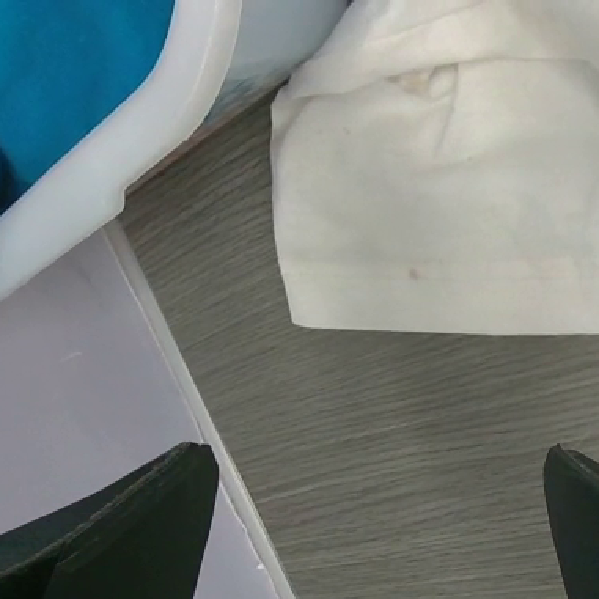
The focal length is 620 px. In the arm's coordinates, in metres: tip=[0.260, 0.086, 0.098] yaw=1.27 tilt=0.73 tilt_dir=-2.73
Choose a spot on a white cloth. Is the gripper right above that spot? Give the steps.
White cloth: at (497, 165)
Spot straight below the gripper: (502, 360)
Gap right in the picture: about -0.003 m
Gap up in the picture: about 0.066 m
Picture right, in the arm's axes = (cos(yaw), sin(yaw)) = (cos(1.27), sin(1.27)) = (0.296, 0.955)
Picture up, in the arm's axes = (-sin(yaw), cos(yaw)) = (-0.955, 0.296)
Move = gap right * picture right + gap up * picture up = -0.003 * (0.296, 0.955) + 0.066 * (-0.955, 0.296) = (-0.064, 0.017) m
New position = tip + move = (0.260, 0.086) + (-0.064, 0.017) = (0.196, 0.103) m
Length of the move = sqrt((-0.064)^2 + 0.017^2) = 0.066 m
Lined up (within 0.02 m)? 0.066 >= 0.02, so no
